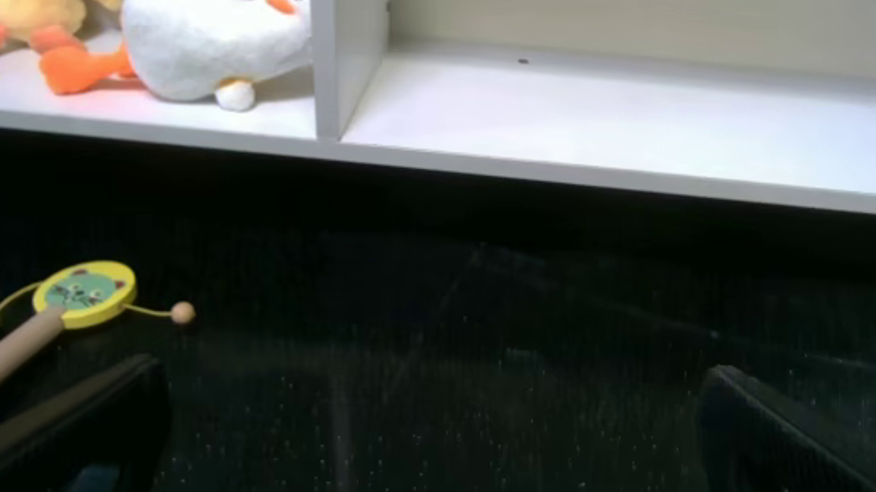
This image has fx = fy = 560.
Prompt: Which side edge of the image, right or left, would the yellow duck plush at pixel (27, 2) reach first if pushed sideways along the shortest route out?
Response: left

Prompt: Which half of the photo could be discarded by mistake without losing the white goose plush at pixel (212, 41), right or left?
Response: right

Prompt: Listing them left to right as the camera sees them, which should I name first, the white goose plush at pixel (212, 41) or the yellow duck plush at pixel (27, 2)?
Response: the yellow duck plush

